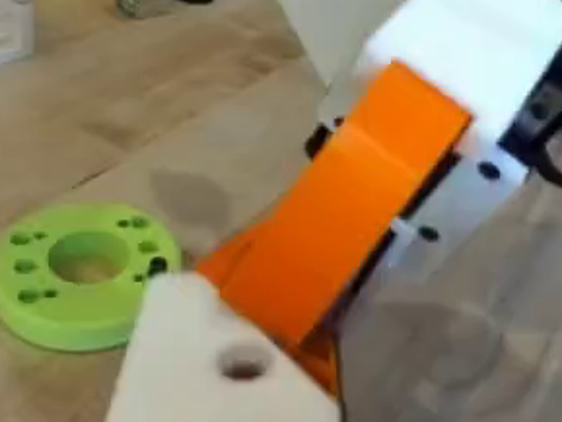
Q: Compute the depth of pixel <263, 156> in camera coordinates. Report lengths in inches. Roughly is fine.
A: 19 inches
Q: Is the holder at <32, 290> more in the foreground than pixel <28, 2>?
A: yes
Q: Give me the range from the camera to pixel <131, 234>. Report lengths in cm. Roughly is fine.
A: 37 centimeters
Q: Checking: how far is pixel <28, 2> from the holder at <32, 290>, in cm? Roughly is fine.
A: 25 centimeters
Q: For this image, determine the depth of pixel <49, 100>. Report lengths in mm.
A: 489 millimeters
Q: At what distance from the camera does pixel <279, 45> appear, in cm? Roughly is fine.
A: 60 centimeters
